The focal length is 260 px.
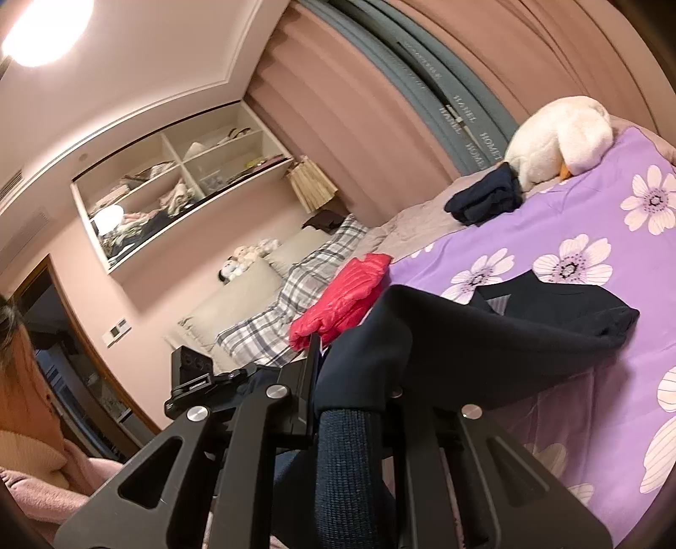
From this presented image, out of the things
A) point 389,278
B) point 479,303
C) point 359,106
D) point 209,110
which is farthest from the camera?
point 209,110

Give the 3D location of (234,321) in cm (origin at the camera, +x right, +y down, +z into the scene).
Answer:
(-58.3, 26.8, 141.5)

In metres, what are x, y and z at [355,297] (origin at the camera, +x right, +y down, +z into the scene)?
(0.082, 0.092, 1.053)

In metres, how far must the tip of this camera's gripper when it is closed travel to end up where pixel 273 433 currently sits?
0.069

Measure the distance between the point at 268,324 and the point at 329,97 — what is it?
60.61 inches

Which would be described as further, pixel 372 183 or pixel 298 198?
pixel 298 198

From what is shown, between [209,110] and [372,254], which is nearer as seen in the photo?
[372,254]

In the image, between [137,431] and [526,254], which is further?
[137,431]

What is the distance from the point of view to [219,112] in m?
1.774

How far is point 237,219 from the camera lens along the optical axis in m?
1.919

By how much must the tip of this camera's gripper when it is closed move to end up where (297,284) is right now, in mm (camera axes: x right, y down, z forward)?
(-202, 12, 1251)

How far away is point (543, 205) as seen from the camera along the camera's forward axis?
57.5cm

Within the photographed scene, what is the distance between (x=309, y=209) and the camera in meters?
2.135

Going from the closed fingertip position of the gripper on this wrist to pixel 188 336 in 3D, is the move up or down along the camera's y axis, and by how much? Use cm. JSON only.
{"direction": "down", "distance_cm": 34.1}

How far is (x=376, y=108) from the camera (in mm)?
1399

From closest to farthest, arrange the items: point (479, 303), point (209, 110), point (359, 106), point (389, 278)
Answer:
1. point (479, 303)
2. point (389, 278)
3. point (359, 106)
4. point (209, 110)

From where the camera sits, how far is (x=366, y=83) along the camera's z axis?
1.302m

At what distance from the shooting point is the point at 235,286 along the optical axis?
1578 millimetres

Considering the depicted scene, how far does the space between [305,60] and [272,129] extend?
0.752 meters

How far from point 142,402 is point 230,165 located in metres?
1.976

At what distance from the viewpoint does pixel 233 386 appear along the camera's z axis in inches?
13.77

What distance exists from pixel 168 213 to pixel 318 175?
113.9 cm

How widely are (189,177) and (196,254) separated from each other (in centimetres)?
56.8

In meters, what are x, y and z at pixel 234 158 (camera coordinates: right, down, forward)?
(-0.866, -1.008, 1.963)

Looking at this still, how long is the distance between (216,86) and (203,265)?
142.9 cm

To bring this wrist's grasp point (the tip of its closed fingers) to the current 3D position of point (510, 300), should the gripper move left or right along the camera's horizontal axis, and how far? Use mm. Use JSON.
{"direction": "right", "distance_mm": 364}

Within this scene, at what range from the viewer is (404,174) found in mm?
1623
